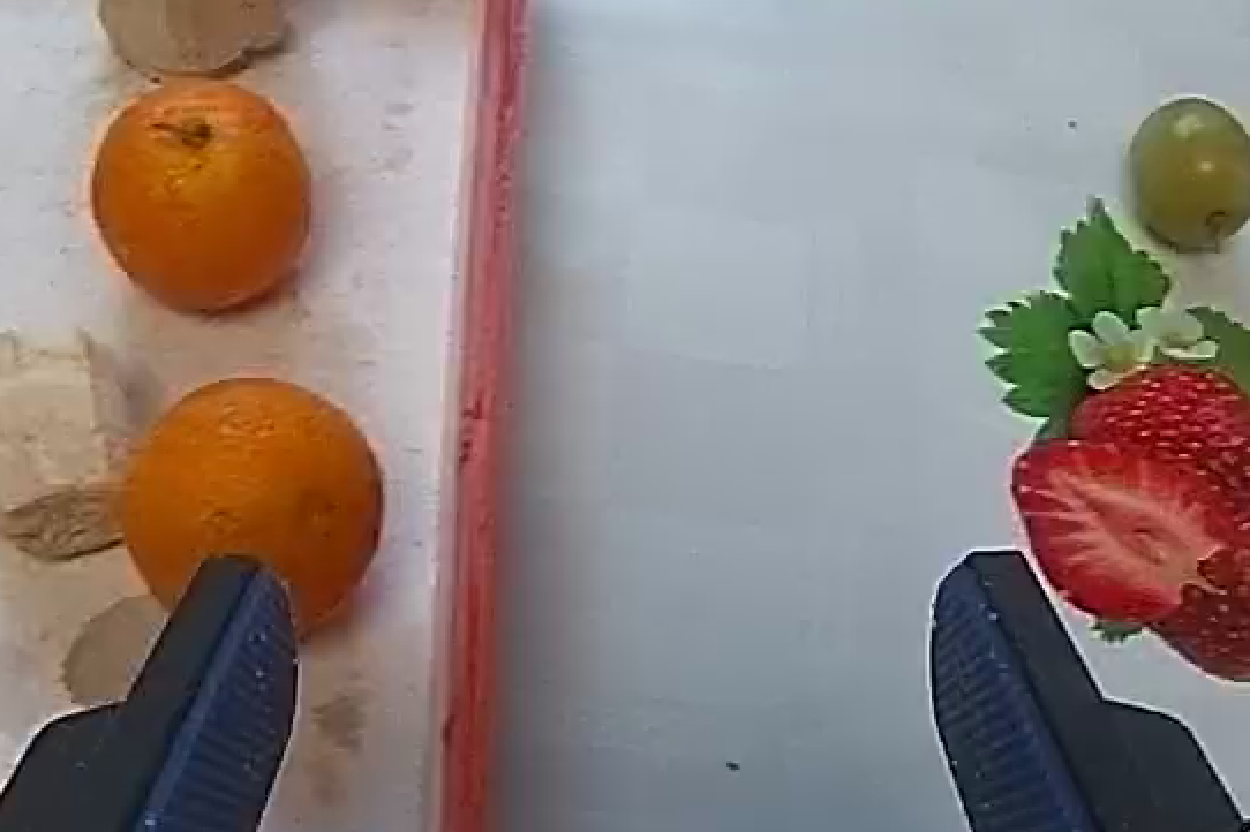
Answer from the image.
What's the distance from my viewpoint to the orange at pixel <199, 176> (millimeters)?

203 millimeters.

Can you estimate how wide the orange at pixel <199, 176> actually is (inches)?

1.3 inches.

